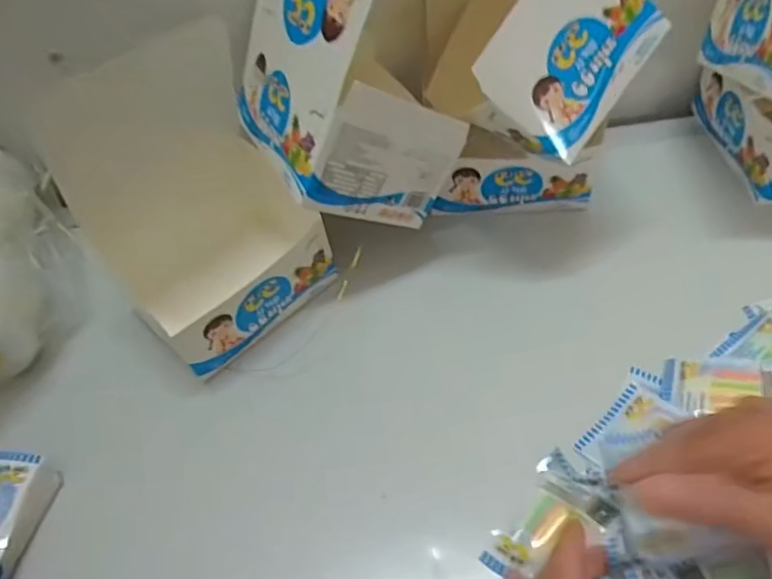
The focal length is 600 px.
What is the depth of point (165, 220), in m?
0.37
